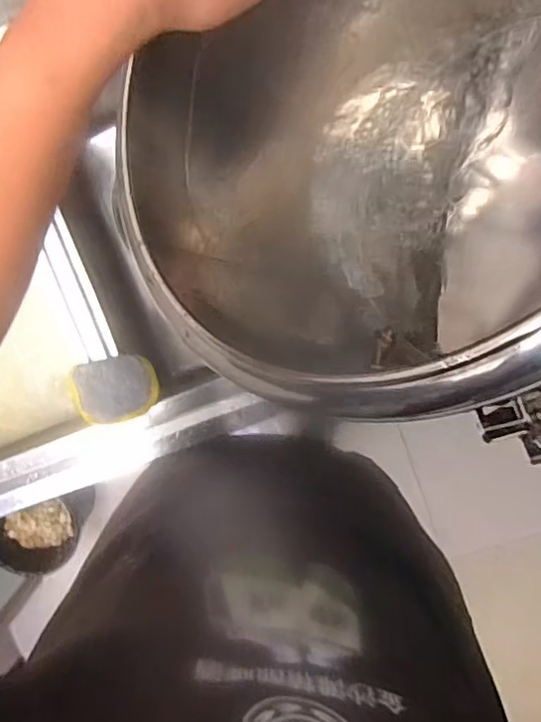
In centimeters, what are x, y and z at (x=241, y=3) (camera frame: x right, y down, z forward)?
(-1.7, -17.9, 30.9)

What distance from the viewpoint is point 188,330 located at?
38.9 cm

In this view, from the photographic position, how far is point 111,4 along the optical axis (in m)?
0.261

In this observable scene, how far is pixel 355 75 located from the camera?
24.13 inches

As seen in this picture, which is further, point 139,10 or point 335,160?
point 335,160

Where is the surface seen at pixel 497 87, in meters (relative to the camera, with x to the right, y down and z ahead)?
(0.213, -0.261, 0.620)

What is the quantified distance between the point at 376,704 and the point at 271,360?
43.9 centimetres

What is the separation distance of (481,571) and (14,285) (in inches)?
70.25

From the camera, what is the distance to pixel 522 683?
5.671ft

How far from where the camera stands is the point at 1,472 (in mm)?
756

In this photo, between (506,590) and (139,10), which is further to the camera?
(506,590)

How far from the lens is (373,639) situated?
343 millimetres

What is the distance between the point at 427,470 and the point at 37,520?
1.100 m

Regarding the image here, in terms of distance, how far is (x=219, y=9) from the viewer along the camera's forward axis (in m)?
0.303

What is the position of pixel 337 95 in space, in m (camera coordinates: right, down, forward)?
(0.060, -0.262, 0.620)

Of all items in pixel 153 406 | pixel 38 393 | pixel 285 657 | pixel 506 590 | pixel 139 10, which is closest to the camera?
pixel 139 10

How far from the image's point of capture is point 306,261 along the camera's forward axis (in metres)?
0.663

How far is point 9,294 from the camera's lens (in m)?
0.292

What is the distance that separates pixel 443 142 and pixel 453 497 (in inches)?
53.67

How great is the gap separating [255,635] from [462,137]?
522 mm

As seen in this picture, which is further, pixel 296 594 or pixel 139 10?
pixel 296 594

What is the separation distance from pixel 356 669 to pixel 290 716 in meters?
0.057

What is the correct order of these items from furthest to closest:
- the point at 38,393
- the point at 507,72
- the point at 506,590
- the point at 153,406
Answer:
the point at 506,590 > the point at 38,393 > the point at 153,406 > the point at 507,72
